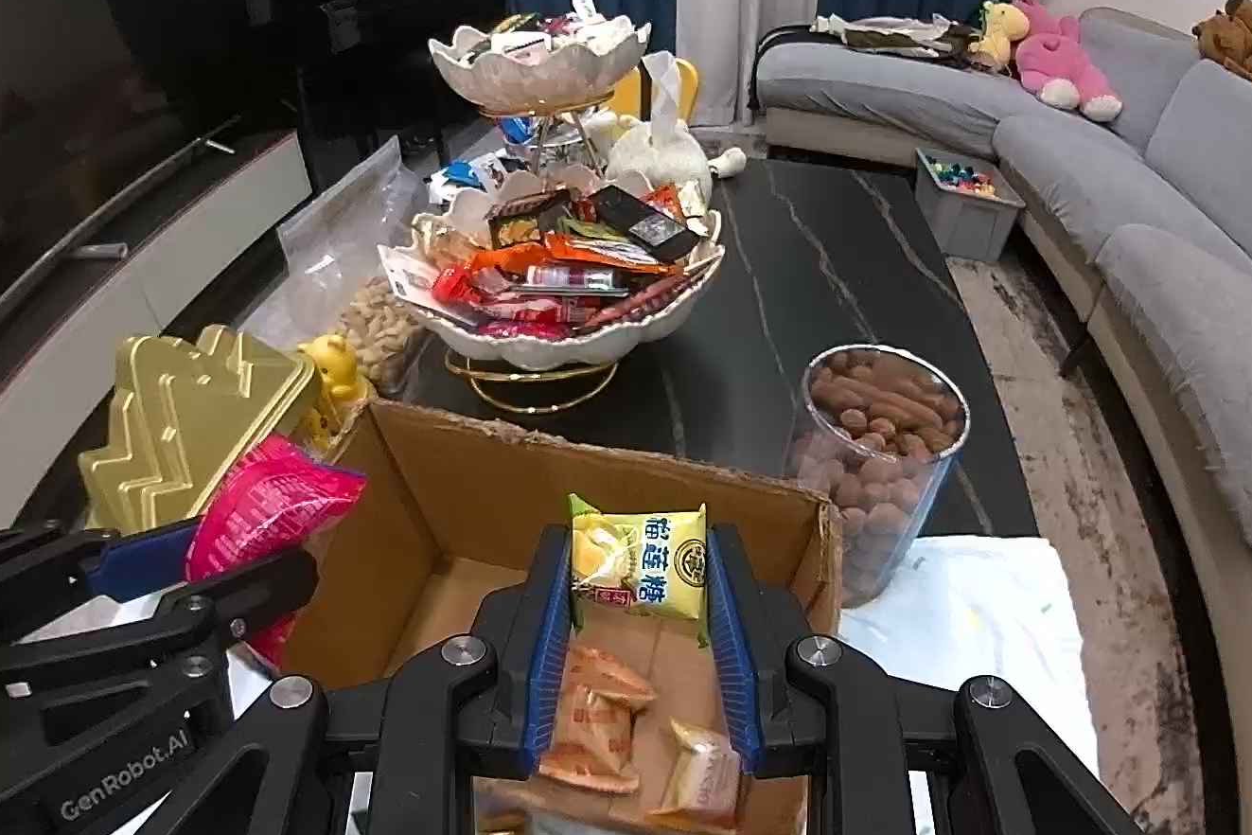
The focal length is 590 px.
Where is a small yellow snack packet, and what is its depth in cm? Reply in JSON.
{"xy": [638, 561], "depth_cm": 10.9}
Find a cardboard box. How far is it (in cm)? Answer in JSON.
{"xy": [459, 498], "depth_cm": 31.2}
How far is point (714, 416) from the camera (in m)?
0.483
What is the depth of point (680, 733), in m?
0.263
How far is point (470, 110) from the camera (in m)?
2.037
